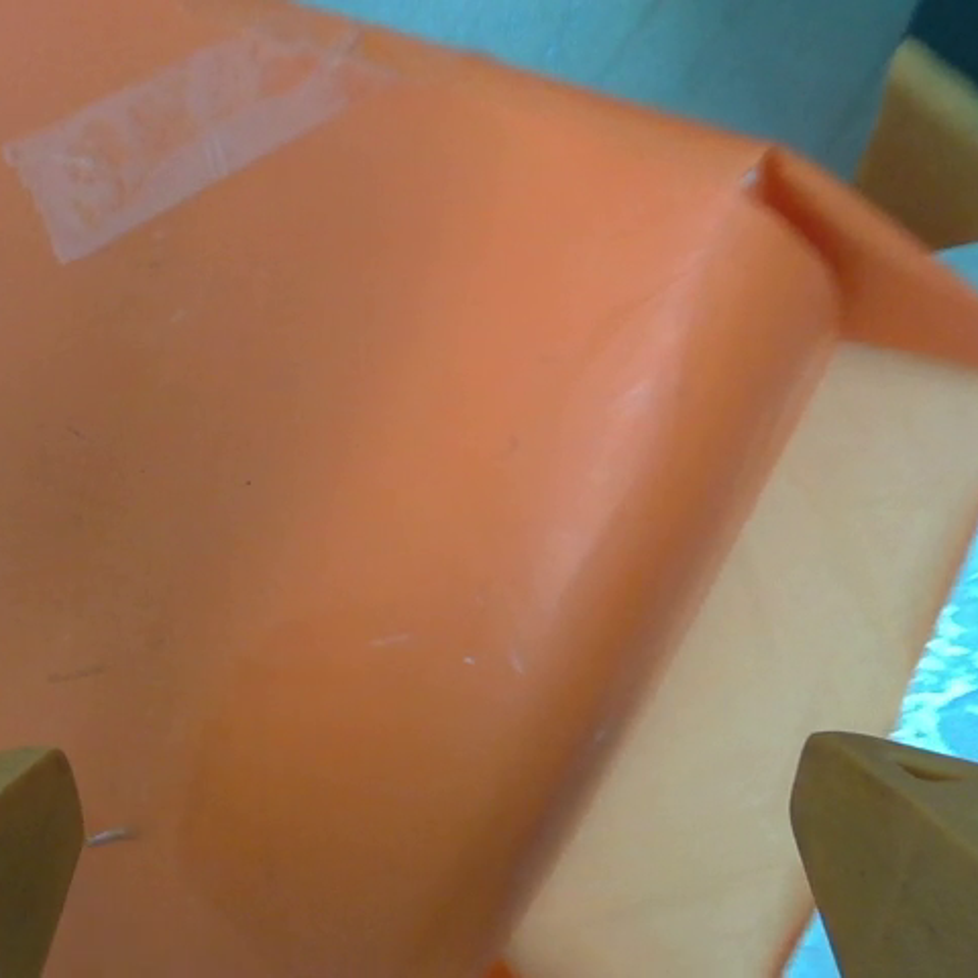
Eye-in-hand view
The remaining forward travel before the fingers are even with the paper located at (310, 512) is 2.3 centimeters.
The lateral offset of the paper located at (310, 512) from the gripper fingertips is 1.6 centimeters to the left.
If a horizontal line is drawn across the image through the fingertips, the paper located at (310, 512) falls above it.
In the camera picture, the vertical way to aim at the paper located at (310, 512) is up.
